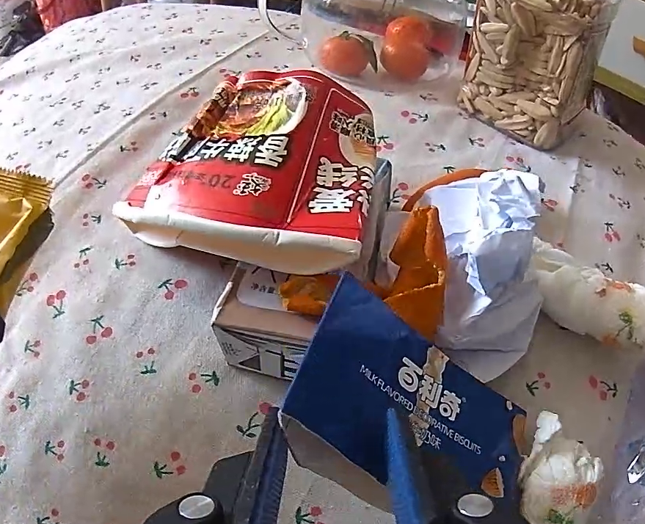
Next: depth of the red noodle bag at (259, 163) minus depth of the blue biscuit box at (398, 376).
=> 0.038 m
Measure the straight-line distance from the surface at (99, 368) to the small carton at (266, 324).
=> 0.089 m
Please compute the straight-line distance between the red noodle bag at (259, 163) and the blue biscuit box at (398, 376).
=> 0.091 m
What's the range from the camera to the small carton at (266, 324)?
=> 0.162 m
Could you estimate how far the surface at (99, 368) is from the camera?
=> 0.185 m
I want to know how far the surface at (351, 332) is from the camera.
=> 0.125 m
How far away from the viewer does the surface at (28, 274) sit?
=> 0.220 m
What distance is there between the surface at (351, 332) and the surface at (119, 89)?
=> 0.330 m
